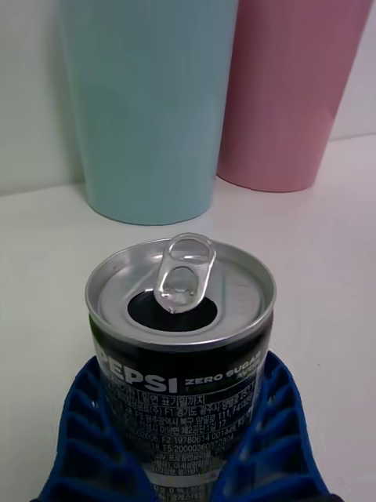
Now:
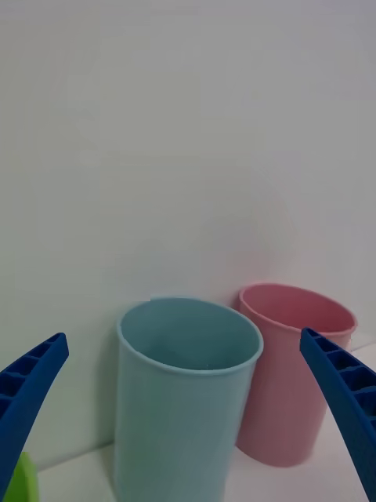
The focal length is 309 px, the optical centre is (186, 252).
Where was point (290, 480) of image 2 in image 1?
[287, 200]
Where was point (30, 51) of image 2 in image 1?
out of view
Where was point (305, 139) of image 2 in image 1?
out of view
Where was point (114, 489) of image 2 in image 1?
[88, 200]
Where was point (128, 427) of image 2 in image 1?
[80, 83]
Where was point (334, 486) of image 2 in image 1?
[336, 202]
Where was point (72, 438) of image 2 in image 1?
[38, 162]
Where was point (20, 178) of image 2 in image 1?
out of view
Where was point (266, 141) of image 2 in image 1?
out of view
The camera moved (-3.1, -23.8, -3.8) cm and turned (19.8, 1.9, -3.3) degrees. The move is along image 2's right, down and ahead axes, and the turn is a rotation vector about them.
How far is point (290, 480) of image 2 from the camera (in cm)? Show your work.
Match in image 1: (287, 200)
Lens distortion: small
Corrected for the turn = (287, 200) rotated by (-19.8, -1.9, 3.3) degrees = (276, 313)
Parallax in y = 313 - 480 = -167 px
Pixels from centre = 313 - 252 = 61 px
Depth = (focal length · move down - pixels from centre · move ahead) / parallax = (309 · (-23.8) - 61 · (-3.8)) / (-167) = (-7354.2 - (-231.8)) / (-167) = -7122.4 / (-167) = 42.6 cm
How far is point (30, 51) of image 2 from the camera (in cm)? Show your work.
Match in image 1: out of view, so can't triangulate
Estimated depth ≈ 27.6 cm
